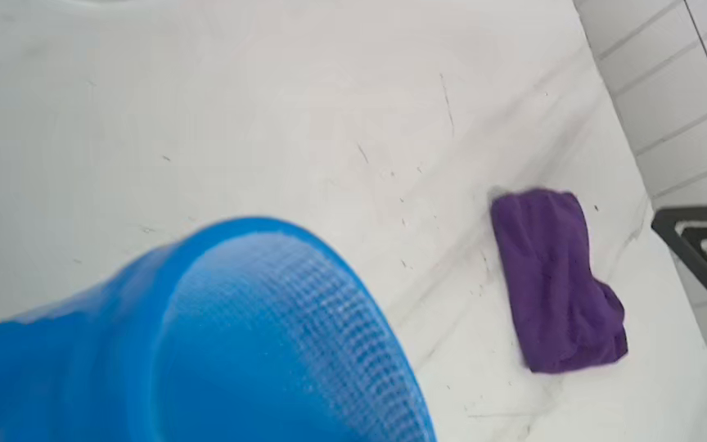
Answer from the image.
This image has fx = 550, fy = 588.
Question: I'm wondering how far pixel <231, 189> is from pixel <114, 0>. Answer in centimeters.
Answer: ~13.2 centimeters.

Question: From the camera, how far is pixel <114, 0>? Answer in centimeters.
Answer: ~36.4 centimeters.

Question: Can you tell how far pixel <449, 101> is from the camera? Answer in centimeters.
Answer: ~49.6 centimeters.

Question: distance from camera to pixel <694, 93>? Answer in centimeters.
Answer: ~61.2 centimeters.

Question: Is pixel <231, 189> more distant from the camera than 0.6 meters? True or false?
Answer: False.

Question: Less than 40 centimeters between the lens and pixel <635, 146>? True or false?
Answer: False.

